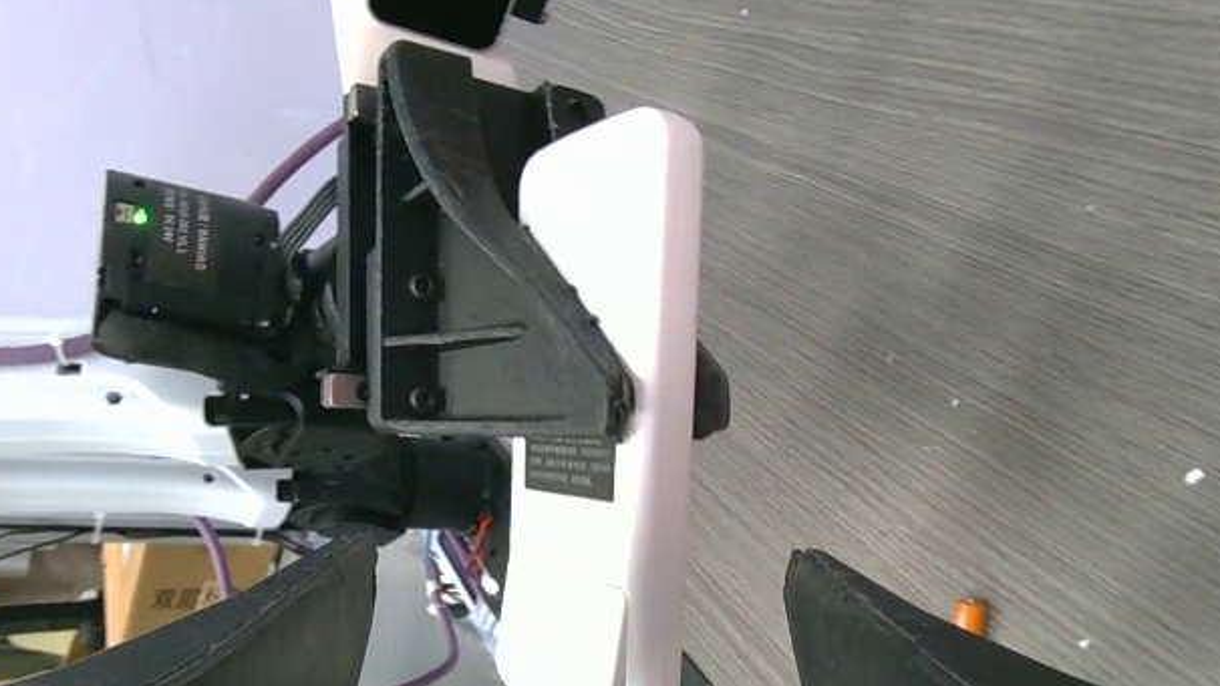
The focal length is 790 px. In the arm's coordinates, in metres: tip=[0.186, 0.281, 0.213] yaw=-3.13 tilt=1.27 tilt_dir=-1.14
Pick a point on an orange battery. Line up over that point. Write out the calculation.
Orange battery: at (973, 612)
Going straight down, the gripper lands at: (643, 560)
Offset right in the picture ≈ -0.022 m (measured parallel to the ground, though from here the point appears right of the landing spot)
Offset up in the picture ≈ -0.011 m
Picture right, in the arm's axes = (cos(yaw), sin(yaw)) = (cos(-3.13), sin(-3.13)) = (-1.000, -0.012)
Picture up, in the arm's axes = (-sin(yaw), cos(yaw)) = (0.012, -1.000)
Move = offset right · picture right + offset up · picture up = -0.022 · (-1.000, -0.012) + (-0.011) · (0.012, -1.000) = (0.022, 0.011) m
New position = tip + move = (0.186, 0.281) + (0.022, 0.011) = (0.208, 0.292) m
Distance to move = √(0.022² + 0.011²) = 0.025 m
Lined up before moving (within 0.02 m)? 0.025 ≥ 0.02, so no
